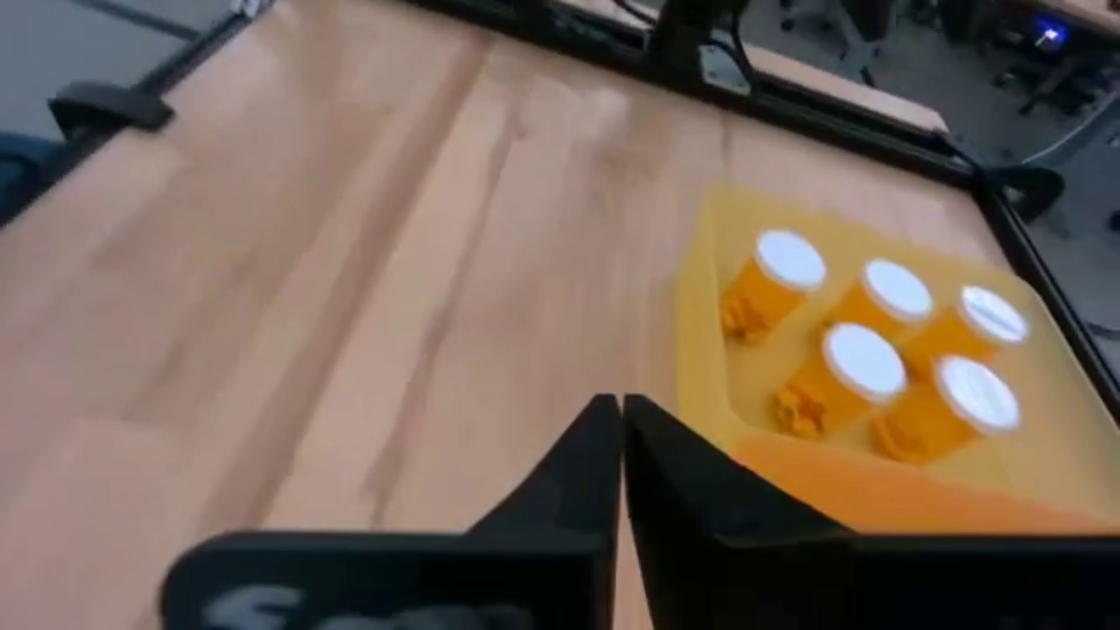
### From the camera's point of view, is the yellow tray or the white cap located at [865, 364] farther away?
yellow tray

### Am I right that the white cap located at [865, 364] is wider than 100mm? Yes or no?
No.

